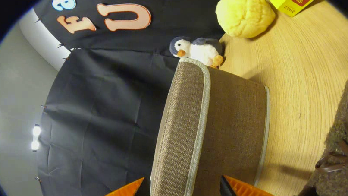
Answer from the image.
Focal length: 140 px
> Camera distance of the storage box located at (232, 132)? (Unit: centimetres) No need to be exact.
I'd estimate 19 centimetres.
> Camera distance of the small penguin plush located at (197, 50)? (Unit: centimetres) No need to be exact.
I'd estimate 51 centimetres.
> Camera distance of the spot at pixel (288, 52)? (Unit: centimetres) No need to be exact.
I'd estimate 19 centimetres.
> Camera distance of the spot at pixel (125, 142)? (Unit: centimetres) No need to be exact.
I'd estimate 86 centimetres.
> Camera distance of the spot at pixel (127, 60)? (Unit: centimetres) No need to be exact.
I'd estimate 109 centimetres.
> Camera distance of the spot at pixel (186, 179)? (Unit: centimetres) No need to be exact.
I'd estimate 15 centimetres.
